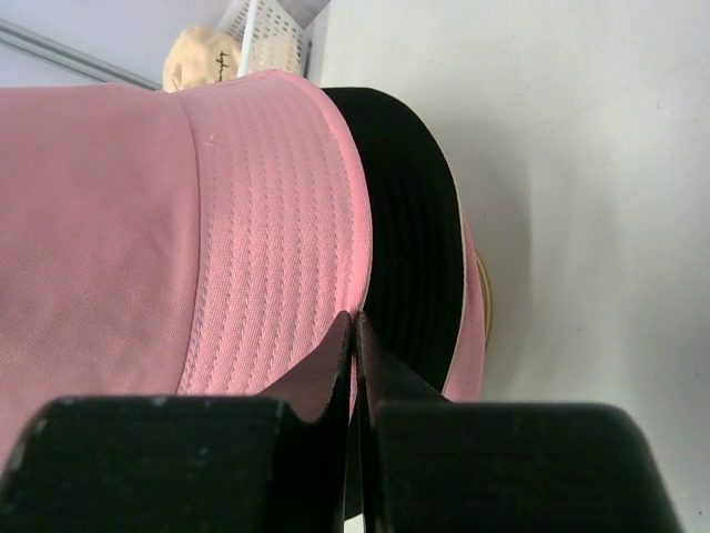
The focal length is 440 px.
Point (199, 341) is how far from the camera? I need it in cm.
15.7 cm or so.
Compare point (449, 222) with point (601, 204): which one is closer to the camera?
It looks like point (449, 222) is nearer.
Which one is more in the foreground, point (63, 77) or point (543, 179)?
Closer: point (543, 179)
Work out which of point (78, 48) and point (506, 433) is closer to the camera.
Going with point (506, 433).
